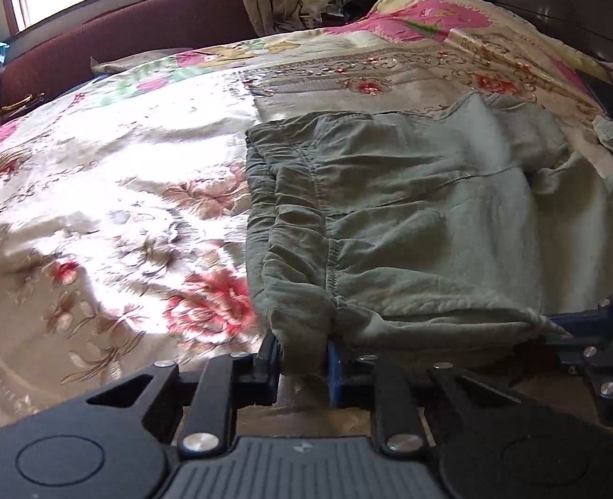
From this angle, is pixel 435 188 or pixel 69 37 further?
pixel 69 37

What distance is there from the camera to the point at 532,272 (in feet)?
0.63

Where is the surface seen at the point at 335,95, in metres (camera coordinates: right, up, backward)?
(0.048, 0.248, -0.522)

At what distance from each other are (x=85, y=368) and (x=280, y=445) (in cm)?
18.1

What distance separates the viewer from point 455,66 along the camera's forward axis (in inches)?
24.61

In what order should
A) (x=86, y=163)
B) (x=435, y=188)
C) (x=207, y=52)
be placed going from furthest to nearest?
(x=207, y=52)
(x=86, y=163)
(x=435, y=188)

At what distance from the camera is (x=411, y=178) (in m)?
0.26

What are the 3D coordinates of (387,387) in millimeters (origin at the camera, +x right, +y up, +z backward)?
(21, -35, -82)

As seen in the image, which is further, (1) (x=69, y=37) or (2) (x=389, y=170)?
(1) (x=69, y=37)

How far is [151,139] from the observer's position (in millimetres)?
442

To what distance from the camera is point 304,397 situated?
0.16 metres

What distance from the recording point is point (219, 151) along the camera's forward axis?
0.39 metres

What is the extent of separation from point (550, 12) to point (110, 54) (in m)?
2.04

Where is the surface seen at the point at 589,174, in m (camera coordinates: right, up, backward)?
(0.274, 0.074, -0.248)

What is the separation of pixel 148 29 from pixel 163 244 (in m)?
1.90

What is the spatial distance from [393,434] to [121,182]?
0.40 meters

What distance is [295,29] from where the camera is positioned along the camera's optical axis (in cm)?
175.7

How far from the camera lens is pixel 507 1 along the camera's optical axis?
32.25 inches

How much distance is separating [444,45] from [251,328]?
0.82 meters

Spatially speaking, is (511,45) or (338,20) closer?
(511,45)

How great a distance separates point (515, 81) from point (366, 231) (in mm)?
608

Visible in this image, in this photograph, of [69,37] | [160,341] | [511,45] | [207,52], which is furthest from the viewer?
[69,37]

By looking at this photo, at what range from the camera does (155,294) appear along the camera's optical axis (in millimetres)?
224
